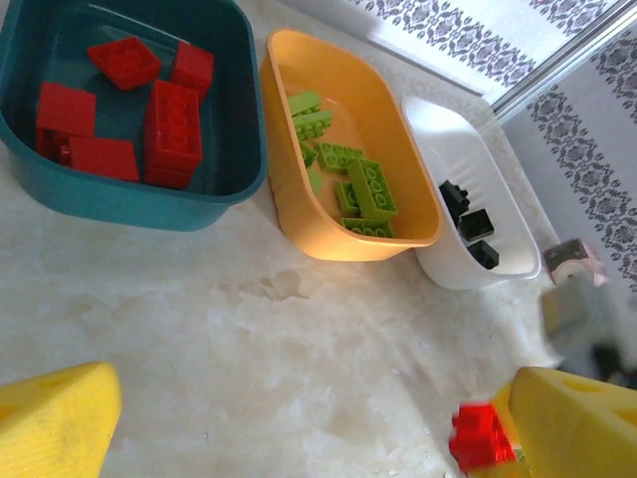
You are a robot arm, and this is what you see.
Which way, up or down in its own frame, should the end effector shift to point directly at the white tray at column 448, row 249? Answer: down
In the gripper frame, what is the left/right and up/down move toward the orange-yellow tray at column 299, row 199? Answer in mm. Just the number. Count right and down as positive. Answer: (-13, 34)
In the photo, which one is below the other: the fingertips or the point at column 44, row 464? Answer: The point at column 44, row 464.
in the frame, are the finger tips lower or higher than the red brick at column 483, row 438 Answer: Higher.
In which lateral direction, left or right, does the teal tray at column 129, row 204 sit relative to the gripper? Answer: left
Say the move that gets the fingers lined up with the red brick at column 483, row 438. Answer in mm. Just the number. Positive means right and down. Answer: (92, 116)
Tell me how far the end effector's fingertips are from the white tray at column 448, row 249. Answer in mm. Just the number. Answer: 330
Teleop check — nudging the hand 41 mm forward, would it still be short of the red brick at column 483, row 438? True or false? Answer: True.
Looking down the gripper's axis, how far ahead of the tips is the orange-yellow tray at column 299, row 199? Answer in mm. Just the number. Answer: 226
